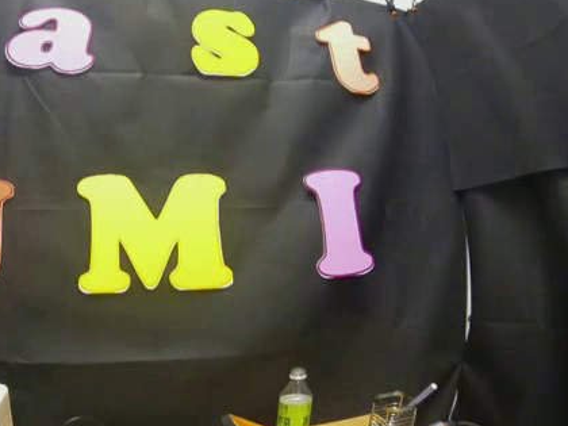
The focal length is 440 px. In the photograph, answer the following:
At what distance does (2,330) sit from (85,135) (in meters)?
0.534

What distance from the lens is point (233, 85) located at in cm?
105.7

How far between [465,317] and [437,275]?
18.0 cm

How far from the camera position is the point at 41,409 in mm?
710

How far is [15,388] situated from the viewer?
69.8cm

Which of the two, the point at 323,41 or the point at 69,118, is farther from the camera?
the point at 323,41

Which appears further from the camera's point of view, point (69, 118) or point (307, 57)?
point (307, 57)

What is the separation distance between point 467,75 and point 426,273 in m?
0.668

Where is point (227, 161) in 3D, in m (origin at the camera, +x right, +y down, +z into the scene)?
(-0.129, -0.137, 1.013)

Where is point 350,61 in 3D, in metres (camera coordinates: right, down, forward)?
(0.230, -0.496, 1.214)

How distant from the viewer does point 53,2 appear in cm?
92.5

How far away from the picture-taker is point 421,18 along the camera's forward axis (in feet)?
4.373

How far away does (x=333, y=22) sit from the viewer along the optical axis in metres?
1.238

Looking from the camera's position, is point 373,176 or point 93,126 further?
point 373,176

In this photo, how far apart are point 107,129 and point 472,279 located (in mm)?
1063

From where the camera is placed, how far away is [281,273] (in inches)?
38.95

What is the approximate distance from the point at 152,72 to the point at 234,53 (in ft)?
0.784

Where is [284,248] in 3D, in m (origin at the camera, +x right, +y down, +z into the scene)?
(0.003, 0.091, 1.003)

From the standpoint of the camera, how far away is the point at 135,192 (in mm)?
912

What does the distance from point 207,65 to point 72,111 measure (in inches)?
14.68

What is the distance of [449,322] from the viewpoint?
1.135m
